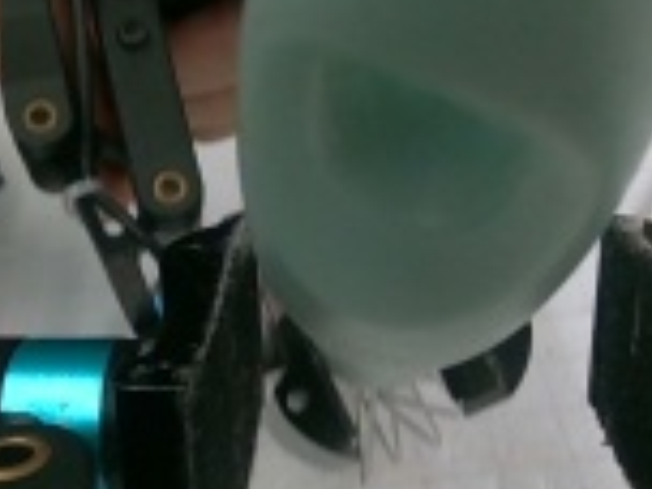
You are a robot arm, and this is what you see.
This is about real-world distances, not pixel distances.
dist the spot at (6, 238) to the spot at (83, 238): 32mm
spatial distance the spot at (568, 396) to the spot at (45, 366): 254mm
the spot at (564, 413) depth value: 302mm
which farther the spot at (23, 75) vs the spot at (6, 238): the spot at (6, 238)
